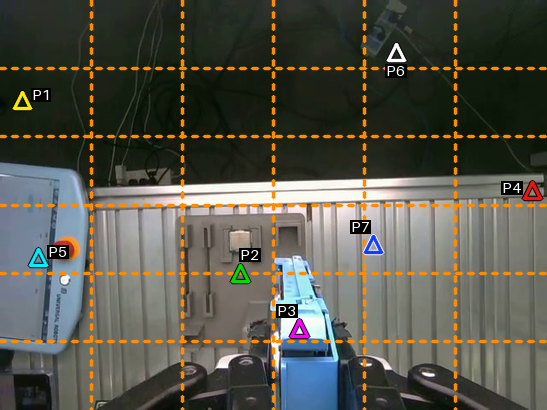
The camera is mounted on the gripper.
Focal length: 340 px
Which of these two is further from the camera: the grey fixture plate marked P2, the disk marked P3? The grey fixture plate
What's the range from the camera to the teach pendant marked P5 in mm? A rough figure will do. 530 mm
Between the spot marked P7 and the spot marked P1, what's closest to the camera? The spot marked P7
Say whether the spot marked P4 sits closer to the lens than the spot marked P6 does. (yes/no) Yes
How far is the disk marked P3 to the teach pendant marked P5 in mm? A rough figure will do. 553 mm
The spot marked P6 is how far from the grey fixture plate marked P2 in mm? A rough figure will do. 1207 mm
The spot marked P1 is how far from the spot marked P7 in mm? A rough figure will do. 1591 mm
